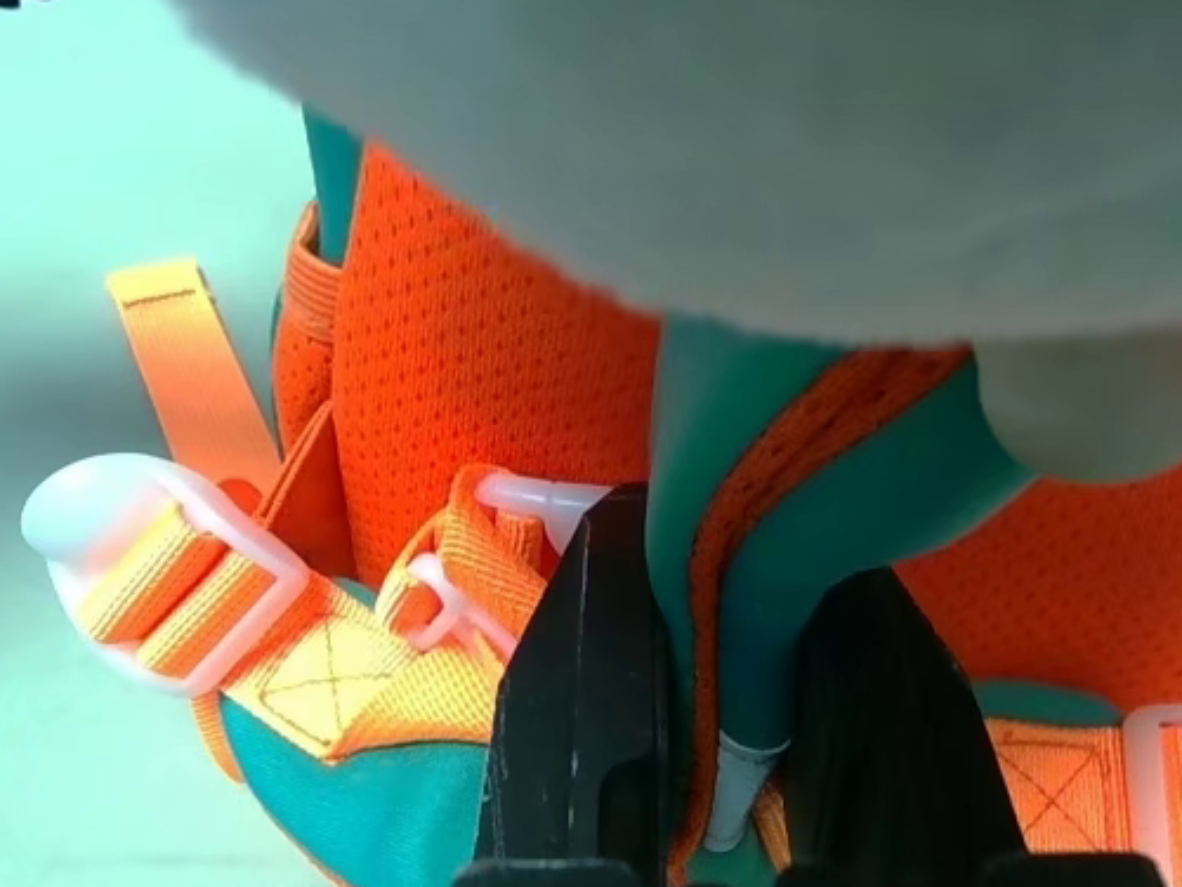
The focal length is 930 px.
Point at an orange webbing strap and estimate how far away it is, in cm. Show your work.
Pixel: (211, 418)
Edges: (151, 398), (236, 363)
Size in the image = √((236 - 151)² + (398 - 363)²) = 92 px
Actual size ≈ 2.5 cm
Distance from the camera = focal length × actual size / size in the image = 930 × 2.5 / 92 = 25.3 cm
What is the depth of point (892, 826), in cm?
7.5
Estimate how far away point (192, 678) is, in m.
0.126
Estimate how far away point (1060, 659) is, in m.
0.142
